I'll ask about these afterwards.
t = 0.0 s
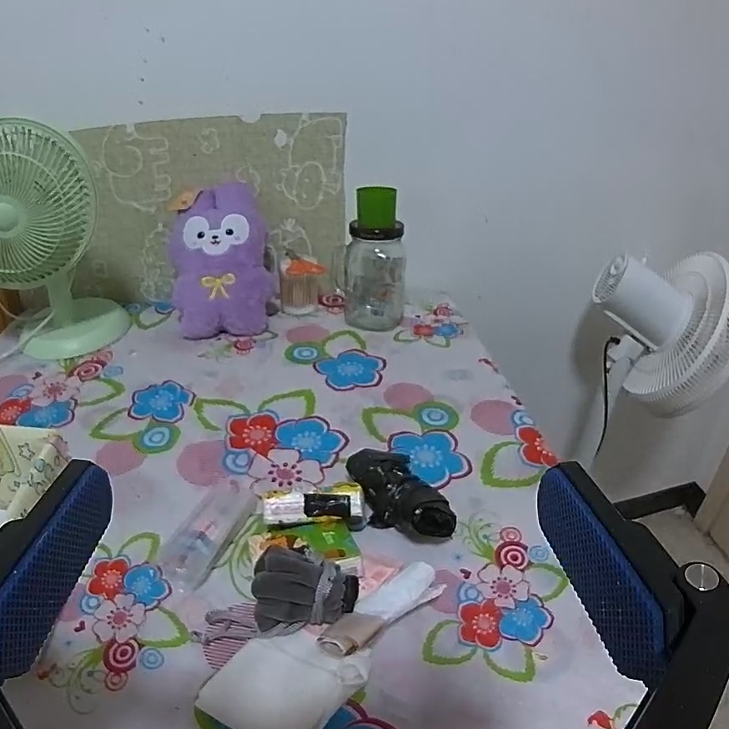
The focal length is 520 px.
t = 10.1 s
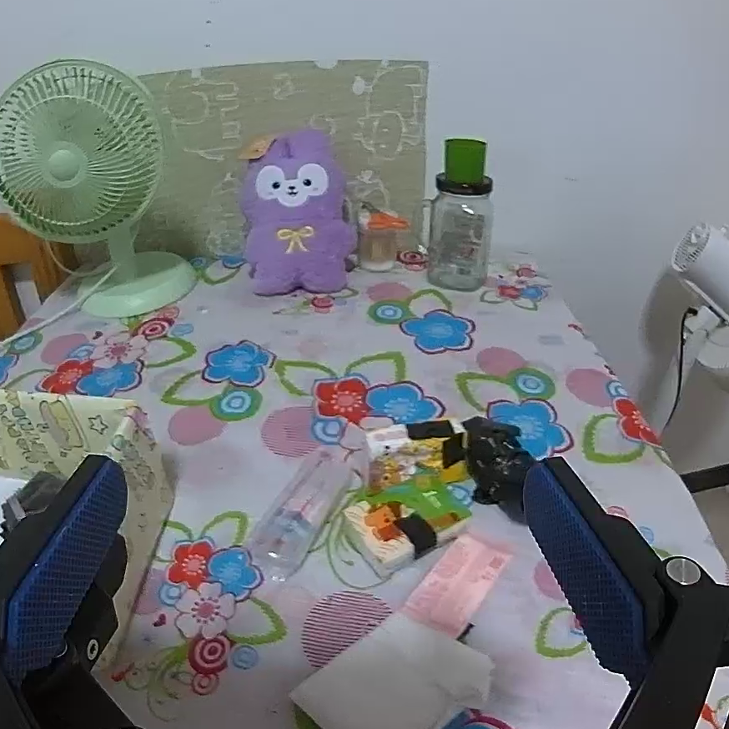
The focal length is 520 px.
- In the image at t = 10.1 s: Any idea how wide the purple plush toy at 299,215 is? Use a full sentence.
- The width across the purple plush toy at 299,215 works out to 12.7 cm.
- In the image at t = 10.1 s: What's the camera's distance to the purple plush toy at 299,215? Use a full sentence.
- The picture puts the purple plush toy at 299,215 at a depth of 62.4 cm.
